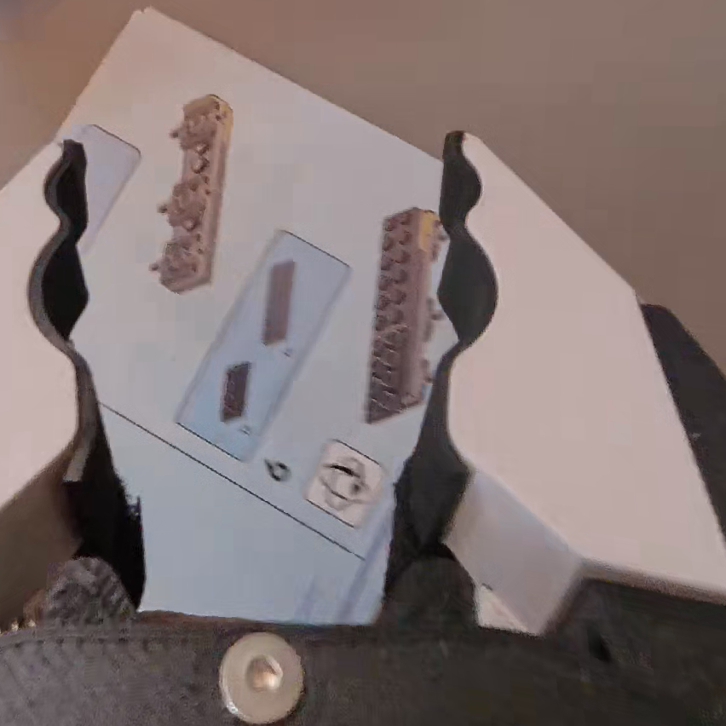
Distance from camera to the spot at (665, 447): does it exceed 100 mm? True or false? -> false
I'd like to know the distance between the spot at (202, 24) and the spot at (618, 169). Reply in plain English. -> About 117 mm.
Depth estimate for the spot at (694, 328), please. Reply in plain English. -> Maybe 188 mm.
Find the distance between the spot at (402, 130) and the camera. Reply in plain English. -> About 176 mm.
